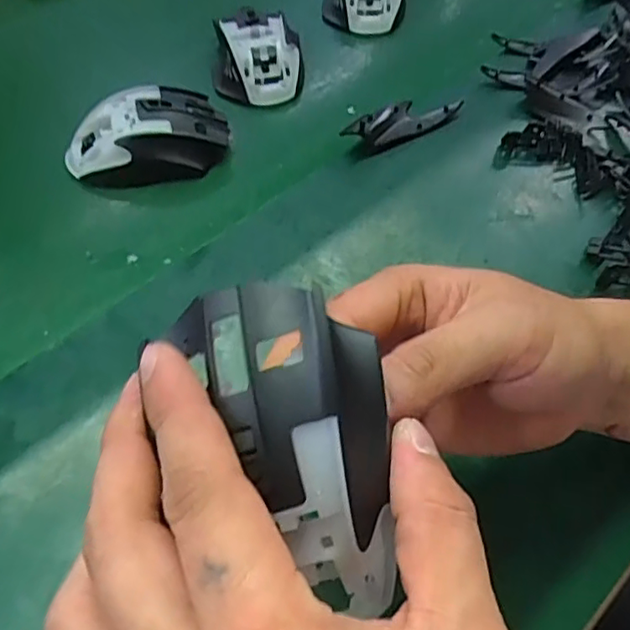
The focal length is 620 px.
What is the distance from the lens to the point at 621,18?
1.708 ft

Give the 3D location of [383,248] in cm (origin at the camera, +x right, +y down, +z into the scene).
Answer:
(4.5, -4.4, 41.0)

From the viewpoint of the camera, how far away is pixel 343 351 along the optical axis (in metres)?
0.189

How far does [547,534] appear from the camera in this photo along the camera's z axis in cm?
31.0

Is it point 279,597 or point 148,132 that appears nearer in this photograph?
point 279,597

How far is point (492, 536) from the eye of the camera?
12.06 inches

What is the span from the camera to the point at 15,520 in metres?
0.300

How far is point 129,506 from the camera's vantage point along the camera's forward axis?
0.527ft

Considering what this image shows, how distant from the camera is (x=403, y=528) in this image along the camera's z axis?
173 millimetres

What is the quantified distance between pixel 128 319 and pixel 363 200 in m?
0.177

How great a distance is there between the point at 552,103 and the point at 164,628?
1.508ft

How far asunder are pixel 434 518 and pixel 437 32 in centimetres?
62.3

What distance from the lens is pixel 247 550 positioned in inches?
5.52

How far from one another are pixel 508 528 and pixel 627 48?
15.71 inches

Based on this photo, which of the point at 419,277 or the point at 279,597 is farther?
the point at 419,277

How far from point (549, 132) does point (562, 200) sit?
58 millimetres

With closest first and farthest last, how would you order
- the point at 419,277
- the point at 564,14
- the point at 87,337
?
the point at 419,277, the point at 87,337, the point at 564,14

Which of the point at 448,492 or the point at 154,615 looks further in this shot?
the point at 448,492

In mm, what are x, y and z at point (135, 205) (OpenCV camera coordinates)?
(-126, -77, 435)

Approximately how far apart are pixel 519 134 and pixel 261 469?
36.7 cm

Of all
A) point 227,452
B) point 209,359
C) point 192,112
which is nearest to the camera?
point 227,452

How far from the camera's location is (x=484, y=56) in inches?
21.73

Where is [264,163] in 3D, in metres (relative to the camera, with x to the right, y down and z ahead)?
(-0.036, -0.110, 0.448)
